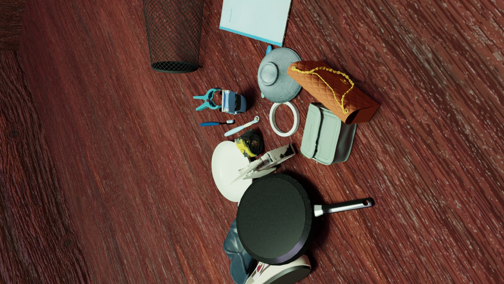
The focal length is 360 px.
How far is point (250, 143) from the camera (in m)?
0.960
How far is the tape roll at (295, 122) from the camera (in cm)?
91.7
